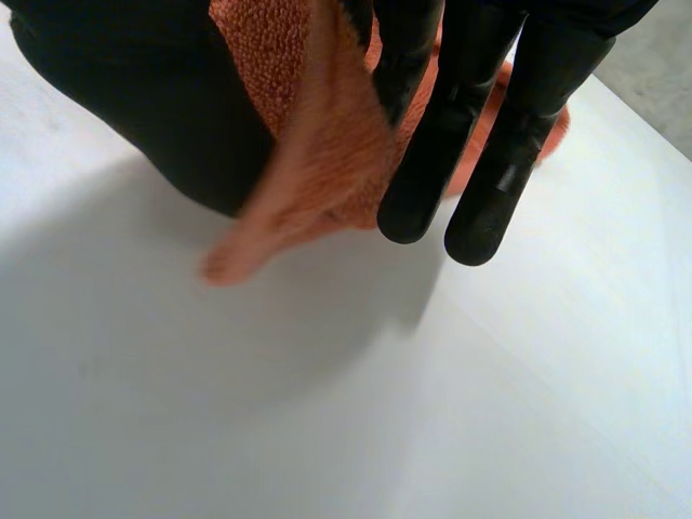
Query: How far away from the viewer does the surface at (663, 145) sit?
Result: 20.0 in.
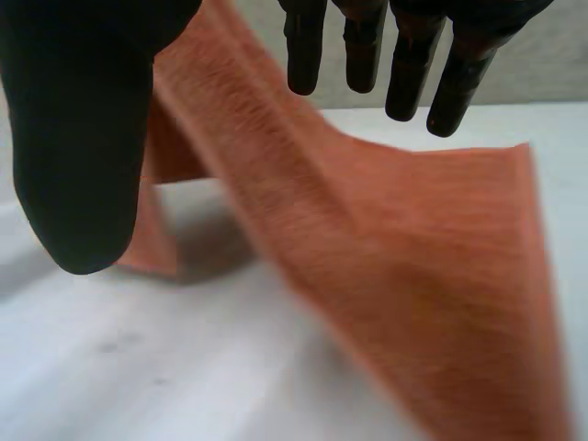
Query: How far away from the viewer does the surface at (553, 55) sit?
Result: 22.2 in.
